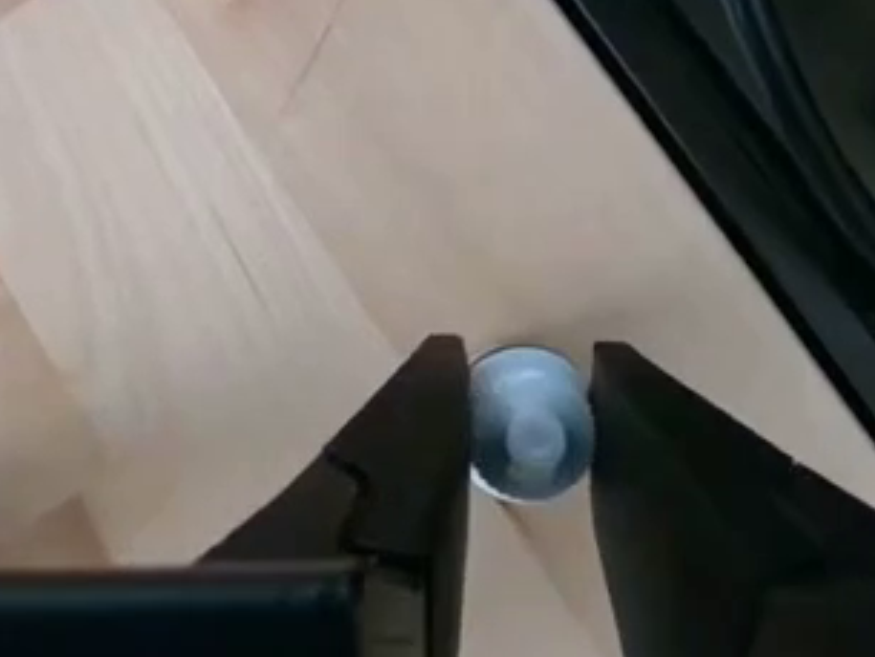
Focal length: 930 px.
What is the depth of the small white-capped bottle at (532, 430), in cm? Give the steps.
Real span: about 1.7 cm
Endpoints: (532, 348), (532, 503)
Apparent span = 503 - 348 = 155 px
Depth = focal length * real span / apparent span = 930 * 1.7 / 155 = 10.2 cm
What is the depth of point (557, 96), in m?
0.14
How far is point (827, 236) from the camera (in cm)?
13.6
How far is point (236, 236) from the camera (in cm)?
14.6
